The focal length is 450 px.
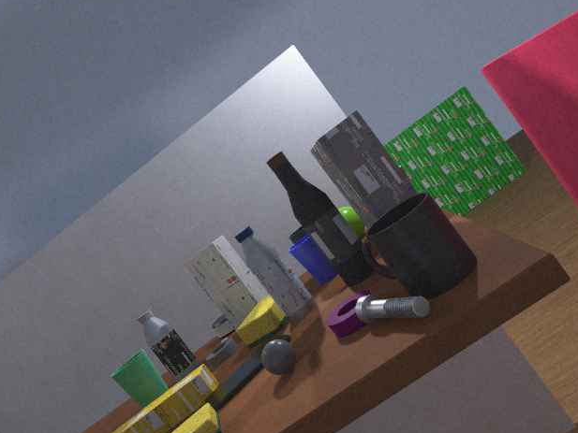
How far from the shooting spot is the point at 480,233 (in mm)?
532

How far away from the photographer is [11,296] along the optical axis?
1388mm

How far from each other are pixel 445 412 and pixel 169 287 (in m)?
0.894

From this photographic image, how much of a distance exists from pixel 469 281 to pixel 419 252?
55 millimetres

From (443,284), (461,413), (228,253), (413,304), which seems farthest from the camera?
(461,413)

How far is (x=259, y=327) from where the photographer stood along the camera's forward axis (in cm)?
74.7

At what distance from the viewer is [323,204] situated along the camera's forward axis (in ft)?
2.213

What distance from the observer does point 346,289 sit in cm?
69.8

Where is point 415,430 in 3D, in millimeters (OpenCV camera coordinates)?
(374, 635, 1337)

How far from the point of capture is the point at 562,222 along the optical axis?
2443 millimetres

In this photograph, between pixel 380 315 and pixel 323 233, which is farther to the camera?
pixel 323 233

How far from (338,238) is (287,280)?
11.3 centimetres

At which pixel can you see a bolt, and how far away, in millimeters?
[391, 308], 453 millimeters

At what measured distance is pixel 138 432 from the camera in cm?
66.3

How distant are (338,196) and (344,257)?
0.607 meters

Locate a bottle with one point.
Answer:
[323,223]

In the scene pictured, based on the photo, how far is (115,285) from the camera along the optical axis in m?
1.356

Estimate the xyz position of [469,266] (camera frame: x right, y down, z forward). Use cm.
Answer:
(18.3, 5.0, 45.7)

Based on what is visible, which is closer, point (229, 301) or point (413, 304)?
point (413, 304)
